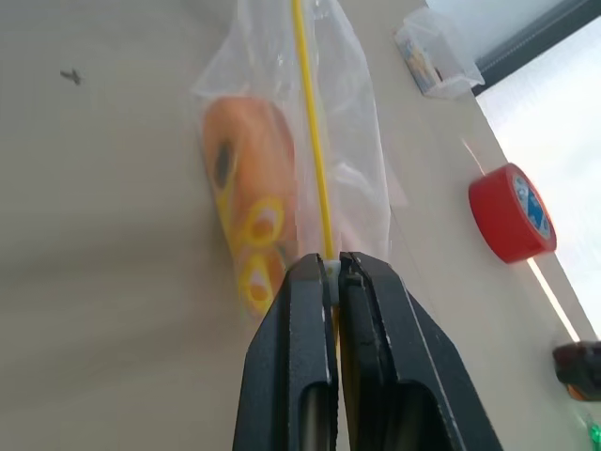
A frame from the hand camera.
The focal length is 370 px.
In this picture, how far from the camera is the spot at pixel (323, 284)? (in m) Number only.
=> 0.077
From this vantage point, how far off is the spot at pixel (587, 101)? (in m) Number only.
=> 0.677
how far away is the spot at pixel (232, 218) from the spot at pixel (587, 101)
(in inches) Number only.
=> 31.4
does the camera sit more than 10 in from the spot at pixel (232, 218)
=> Nope
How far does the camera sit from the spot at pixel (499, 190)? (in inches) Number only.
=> 15.8
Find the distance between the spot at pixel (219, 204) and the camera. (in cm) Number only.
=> 18.7
